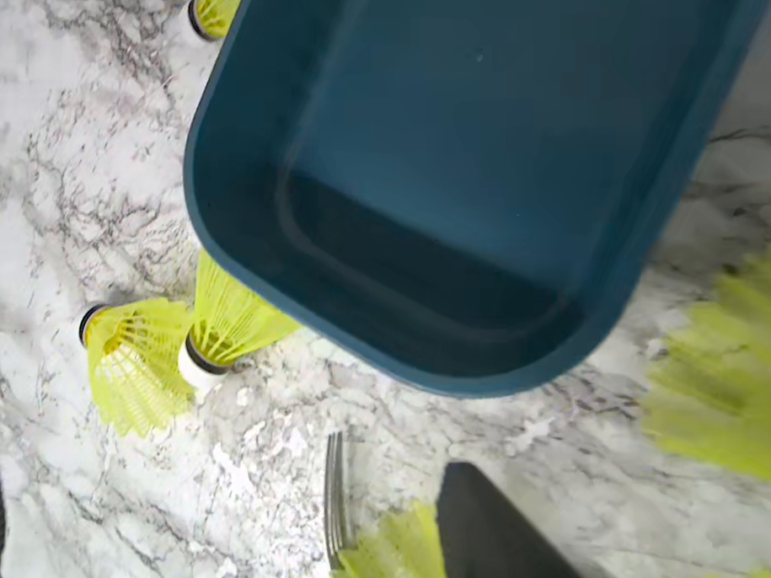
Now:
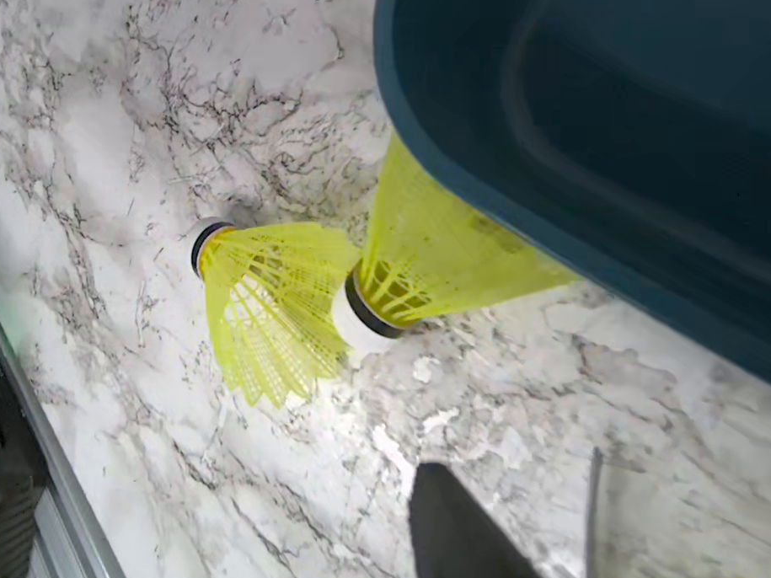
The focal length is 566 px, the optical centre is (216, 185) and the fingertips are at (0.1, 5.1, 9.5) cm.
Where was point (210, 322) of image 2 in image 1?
[92, 383]
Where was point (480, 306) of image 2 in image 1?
[268, 346]
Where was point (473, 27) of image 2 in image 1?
[252, 164]
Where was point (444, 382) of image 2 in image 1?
[255, 404]
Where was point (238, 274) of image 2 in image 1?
[113, 342]
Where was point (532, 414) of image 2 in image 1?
[305, 416]
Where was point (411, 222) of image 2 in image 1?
[214, 292]
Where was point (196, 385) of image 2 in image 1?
[86, 439]
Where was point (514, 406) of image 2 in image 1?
[296, 413]
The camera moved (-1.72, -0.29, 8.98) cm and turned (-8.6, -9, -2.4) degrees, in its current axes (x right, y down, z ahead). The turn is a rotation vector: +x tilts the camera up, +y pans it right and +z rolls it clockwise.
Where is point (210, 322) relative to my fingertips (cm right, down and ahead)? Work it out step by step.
In image 1: (92, 383)
Lens distortion: small, but non-square pixels can throw off triangulation
Estimated depth ≈ 22.0 cm
Right of the camera ≈ -0.2 cm
Down from the camera ≈ 5.0 cm
Offset = (right, down, depth) - fingertips = (-0.2, 5.0, 22.0) - (0.1, 5.1, 9.5) = (-0.3, -0.1, 12.5) cm
Is that point where the fingertips would close? no
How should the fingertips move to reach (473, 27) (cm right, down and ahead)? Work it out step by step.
In image 1: (252, 164)
Lens distortion: small
Corrected for the turn = (252, 164) rotated by (8.6, 9, 2.4) degrees = (347, 80)
Shift in x = 347 - 473 = -126 px
Pixels from centre = 347 - 216 = 131 px
Depth = (focal length * move right - pixels from centre * move ahead) / shift = (566 * (-1.72) - 131 * 8.98) / (-126) = (-973.52 - 1176.38) / (-126) = -2149.9 / (-126) = 17.1 cm
Right of the camera ≈ 7.8 cm
Down from the camera ≈ -4.5 cm
Offset = (right, down, depth) - fingertips = (7.8, -4.5, 17.1) - (0.1, 5.1, 9.5) = (7.7, -9.6, 7.6) cm
Is that point where the fingertips would close? no
